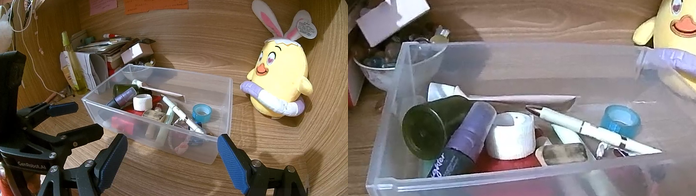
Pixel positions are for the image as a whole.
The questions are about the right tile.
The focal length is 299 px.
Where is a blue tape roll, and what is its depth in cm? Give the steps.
Pixel: (622, 120)
Edges: (604, 111), (640, 129)
Apparent size = sqrt((640 - 604)**2 + (129 - 111)**2) = 40 px
Real size ~ 4.0 cm
Depth = focal length * real size / apparent size = 299 * 4.0 / 40 = 29.9 cm
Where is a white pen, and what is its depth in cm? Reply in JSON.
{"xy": [595, 131], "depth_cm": 25.7}
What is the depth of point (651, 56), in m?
0.301
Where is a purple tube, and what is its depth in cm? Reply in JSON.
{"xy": [467, 139], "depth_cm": 19.2}
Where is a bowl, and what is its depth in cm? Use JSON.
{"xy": [384, 77], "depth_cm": 26.6}
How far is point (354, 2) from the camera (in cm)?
24.1
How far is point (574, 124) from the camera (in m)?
0.261
